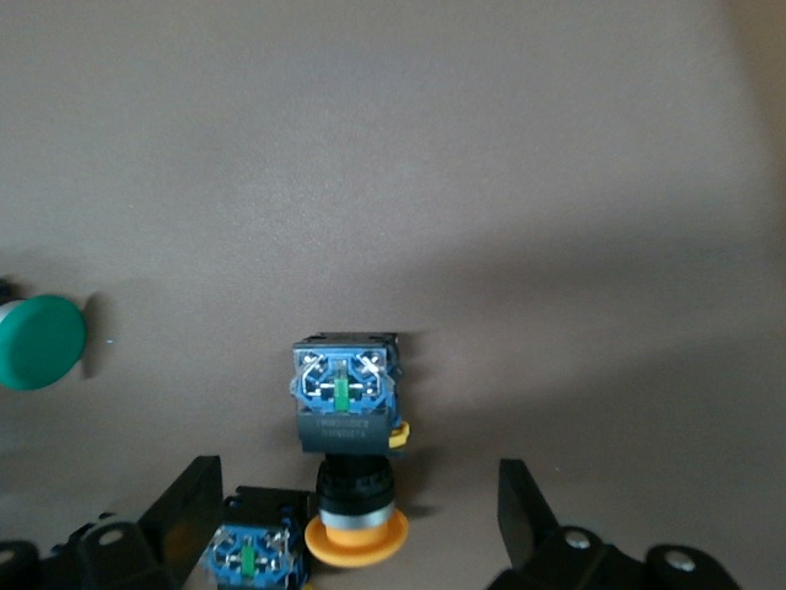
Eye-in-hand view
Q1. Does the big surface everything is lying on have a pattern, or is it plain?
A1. Plain, with no pattern

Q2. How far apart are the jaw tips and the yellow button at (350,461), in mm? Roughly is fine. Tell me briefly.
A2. My estimate: 6 millimeters.

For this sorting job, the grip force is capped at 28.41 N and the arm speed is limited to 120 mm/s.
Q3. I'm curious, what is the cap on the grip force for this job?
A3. The grip force is capped at 28.41 N.

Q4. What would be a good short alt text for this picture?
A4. Push-button switches on a grey surface

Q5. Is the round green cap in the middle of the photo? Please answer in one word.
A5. No

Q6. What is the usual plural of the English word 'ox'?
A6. Oxen

